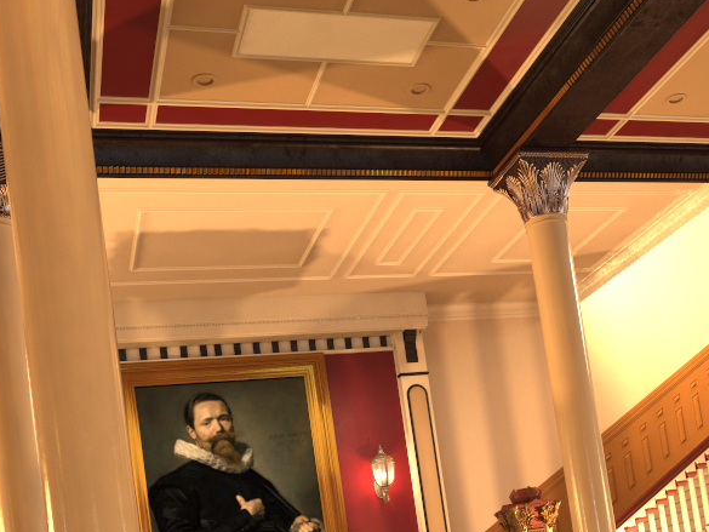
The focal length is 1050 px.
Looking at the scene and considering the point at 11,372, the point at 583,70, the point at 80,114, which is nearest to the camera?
the point at 80,114

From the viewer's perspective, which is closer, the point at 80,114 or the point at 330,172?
the point at 80,114

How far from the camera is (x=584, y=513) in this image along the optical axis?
8.18m

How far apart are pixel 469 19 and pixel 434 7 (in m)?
0.31

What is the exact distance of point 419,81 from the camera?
846 centimetres

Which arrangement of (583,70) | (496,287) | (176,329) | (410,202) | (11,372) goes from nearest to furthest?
(11,372)
(583,70)
(410,202)
(176,329)
(496,287)

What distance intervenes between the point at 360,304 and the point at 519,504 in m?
4.49

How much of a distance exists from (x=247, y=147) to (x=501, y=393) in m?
6.29

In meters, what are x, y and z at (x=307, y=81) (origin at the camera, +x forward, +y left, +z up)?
(8.29, 0.34, 1.28)

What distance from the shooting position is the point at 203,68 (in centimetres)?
798

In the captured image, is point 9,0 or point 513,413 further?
point 513,413

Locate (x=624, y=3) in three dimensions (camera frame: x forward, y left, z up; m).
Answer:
(7.37, -1.75, 1.69)

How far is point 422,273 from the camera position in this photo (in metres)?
12.9

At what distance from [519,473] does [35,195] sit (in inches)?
398

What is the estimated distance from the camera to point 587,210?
11.5 meters

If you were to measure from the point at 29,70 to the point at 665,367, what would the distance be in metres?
11.7

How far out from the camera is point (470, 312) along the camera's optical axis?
14.3m

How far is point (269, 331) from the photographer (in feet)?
42.2

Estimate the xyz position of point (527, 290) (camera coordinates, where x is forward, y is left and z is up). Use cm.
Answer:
(1404, -225, -29)

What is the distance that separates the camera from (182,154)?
8.81 metres

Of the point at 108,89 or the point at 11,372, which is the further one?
the point at 108,89

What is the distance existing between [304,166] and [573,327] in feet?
8.33

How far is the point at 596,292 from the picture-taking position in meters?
14.9
